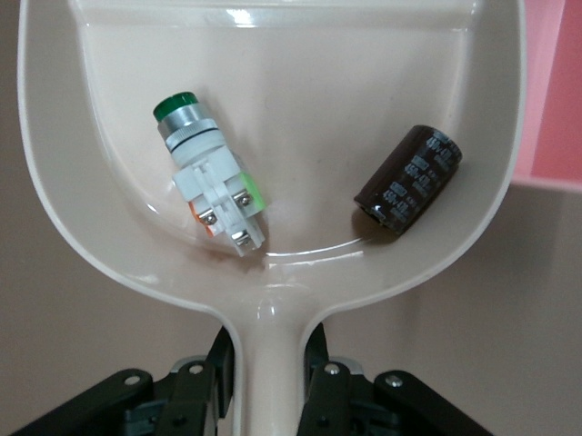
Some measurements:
In reality, the dark block at (410, 179) is 3.4 cm wide.
The z-distance from the camera to the dark block at (410, 179) is 18.9 cm.
Lengthwise, the dark block at (410, 179) comes in at around 5.8 cm.
The camera is separated from the bin at (556, 92) by 30.8 cm.
Judging by eye, the pan at (299, 99) is 20.1 cm from the camera.
